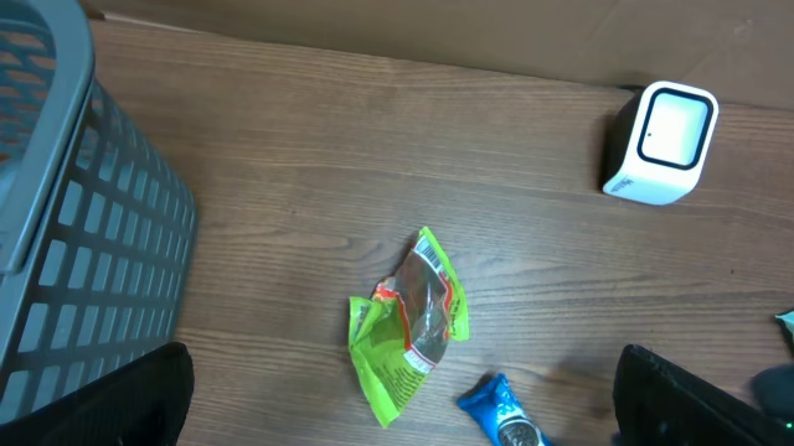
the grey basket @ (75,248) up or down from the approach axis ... down
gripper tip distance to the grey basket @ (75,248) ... 0.262 m
